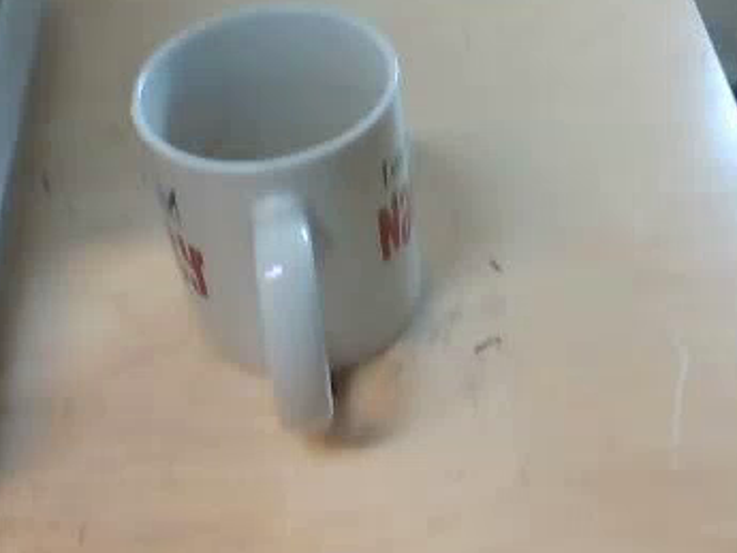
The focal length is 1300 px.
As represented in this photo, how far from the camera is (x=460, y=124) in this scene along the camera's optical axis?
20.03 inches

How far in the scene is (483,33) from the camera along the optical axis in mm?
550

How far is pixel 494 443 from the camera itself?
401 mm

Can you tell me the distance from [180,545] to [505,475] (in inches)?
3.87

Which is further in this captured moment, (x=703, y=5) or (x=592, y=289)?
(x=703, y=5)

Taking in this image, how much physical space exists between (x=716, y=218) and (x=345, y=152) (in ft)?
0.523

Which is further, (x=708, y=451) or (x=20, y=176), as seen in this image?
(x=20, y=176)

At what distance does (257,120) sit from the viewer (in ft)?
1.429

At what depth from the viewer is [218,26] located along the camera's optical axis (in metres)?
0.414

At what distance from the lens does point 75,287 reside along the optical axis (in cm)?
46.6

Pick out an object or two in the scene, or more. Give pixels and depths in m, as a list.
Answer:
- white mug (276, 188): 0.363 m

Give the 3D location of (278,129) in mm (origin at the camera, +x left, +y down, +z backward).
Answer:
(30, -50, -438)

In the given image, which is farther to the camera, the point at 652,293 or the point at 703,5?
the point at 703,5

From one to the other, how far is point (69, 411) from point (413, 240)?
0.412 feet

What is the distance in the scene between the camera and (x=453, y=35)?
55.1 centimetres

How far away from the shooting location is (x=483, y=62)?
535mm

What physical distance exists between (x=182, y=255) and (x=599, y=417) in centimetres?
13.7

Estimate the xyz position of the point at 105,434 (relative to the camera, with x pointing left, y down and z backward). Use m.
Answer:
(0.084, 0.051, -0.418)
